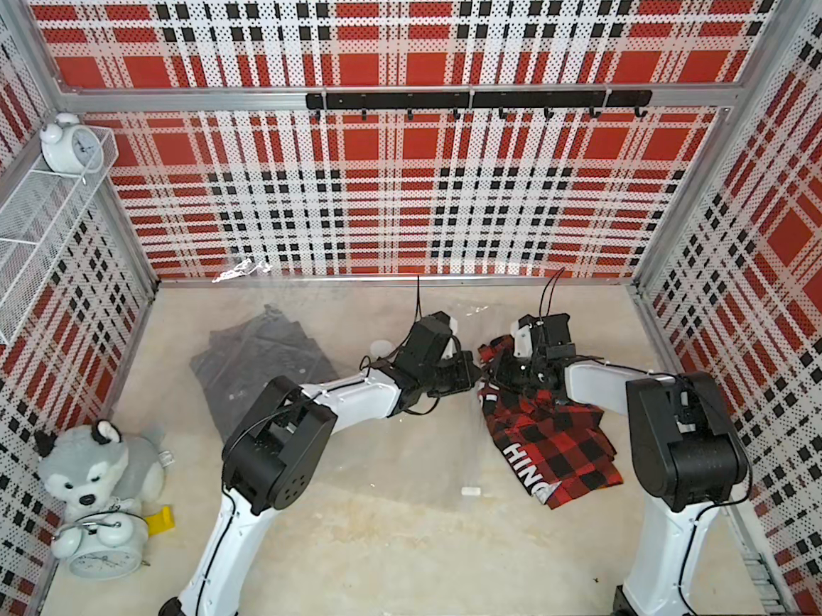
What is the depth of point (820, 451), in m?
0.788
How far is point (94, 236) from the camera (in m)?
1.059
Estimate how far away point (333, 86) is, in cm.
91.4
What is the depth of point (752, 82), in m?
0.883
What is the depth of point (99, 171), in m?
0.865
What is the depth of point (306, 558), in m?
0.847
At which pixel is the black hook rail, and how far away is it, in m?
(547, 101), 0.893 m
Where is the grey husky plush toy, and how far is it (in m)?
(94, 468), 0.739 m
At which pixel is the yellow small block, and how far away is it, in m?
(163, 521), 0.850 m
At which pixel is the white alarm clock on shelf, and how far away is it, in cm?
(67, 146), 81.0 cm
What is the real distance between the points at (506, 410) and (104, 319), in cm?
84.4
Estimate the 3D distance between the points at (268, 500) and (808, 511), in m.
0.835
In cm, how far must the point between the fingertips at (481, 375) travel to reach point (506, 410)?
8.2
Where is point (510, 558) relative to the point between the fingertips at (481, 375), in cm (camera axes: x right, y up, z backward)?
2.0, -28.5, 13.7
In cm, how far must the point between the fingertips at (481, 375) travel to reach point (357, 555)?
38.7
